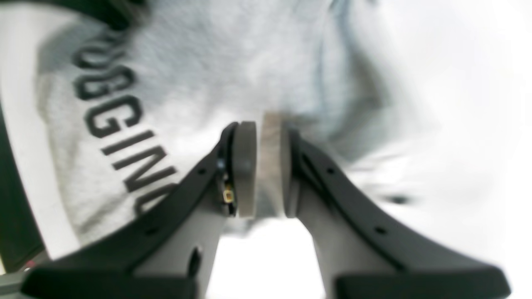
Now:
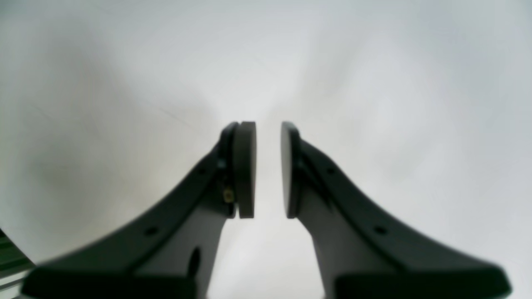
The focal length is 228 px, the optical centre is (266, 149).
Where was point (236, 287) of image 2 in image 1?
out of view
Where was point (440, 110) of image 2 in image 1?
out of view
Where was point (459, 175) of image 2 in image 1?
out of view
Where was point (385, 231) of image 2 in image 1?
on the gripper
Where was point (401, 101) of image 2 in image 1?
out of view
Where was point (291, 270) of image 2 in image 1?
out of view
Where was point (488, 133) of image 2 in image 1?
out of view
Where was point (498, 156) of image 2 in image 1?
out of view
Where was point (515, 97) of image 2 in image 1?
out of view
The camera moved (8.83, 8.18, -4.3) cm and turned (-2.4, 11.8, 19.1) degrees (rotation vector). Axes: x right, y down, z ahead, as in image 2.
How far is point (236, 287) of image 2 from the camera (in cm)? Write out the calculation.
Same point in image 1: out of view, so can't triangulate
Depth by eye: about 19.4 cm
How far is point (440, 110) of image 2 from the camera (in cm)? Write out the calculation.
Same point in image 1: out of view, so can't triangulate
Depth by eye: about 21.7 cm
